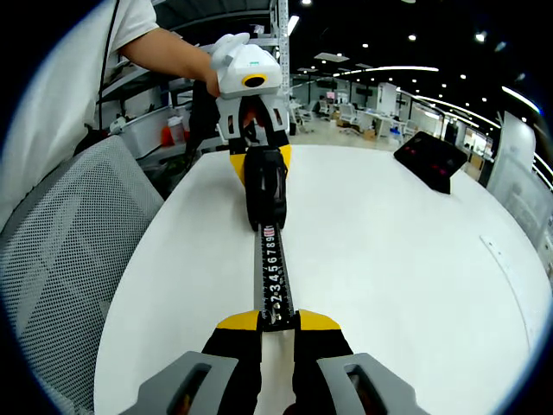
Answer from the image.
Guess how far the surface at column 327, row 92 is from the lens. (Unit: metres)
4.565 metres
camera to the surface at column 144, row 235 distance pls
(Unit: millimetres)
209 millimetres
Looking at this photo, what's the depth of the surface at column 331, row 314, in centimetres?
13.4 centimetres
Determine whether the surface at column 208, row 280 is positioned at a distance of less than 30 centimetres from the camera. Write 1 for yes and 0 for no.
1
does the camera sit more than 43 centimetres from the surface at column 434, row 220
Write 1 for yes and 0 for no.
0
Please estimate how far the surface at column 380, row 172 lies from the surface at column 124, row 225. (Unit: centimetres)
50.7 centimetres
